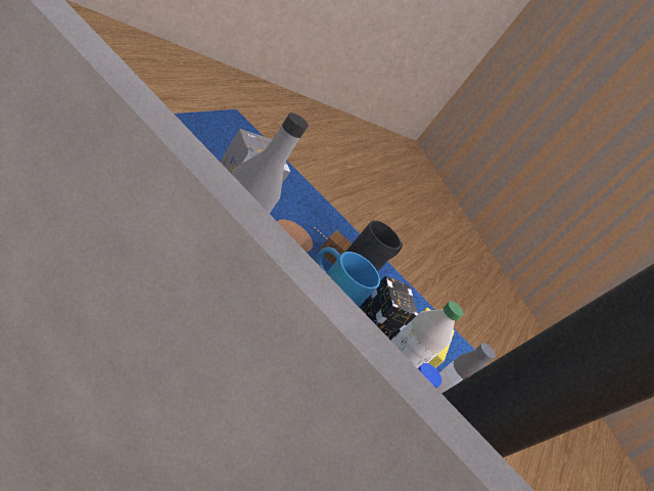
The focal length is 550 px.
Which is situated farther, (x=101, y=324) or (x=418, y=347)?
(x=418, y=347)

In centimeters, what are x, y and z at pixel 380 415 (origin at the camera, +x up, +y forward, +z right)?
(-6.4, 20.8, 2.0)

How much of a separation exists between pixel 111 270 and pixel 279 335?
0.10m

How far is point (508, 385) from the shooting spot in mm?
327

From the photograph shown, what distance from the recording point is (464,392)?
36.4 cm

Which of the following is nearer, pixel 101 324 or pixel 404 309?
pixel 101 324

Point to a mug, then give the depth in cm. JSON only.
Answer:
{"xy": [355, 270], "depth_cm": 103.2}

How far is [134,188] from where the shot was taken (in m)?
0.24

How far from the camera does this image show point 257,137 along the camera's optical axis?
86.1 centimetres

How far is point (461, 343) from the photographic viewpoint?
116.0 centimetres

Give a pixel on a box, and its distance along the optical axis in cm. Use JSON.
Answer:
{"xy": [390, 306], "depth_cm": 96.7}

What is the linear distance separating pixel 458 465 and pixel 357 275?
2.753 ft

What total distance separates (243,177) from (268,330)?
1.795 ft

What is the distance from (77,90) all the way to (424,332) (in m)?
0.72

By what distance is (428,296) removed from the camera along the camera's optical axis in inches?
112.33

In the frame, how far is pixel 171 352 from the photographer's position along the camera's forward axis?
259 mm

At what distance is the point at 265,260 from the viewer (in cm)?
21.7

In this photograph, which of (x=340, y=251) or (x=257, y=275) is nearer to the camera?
(x=257, y=275)

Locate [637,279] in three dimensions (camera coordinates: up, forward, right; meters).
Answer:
(-0.017, 0.269, 0.151)

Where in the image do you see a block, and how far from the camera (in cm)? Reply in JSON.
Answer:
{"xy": [336, 243], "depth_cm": 107.4}
